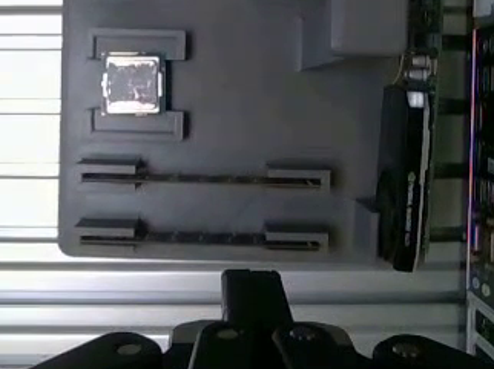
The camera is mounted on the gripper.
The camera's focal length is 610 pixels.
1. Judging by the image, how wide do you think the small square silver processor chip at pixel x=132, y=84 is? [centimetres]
3.5 centimetres
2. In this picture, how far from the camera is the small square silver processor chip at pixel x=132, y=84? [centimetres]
35.0 centimetres
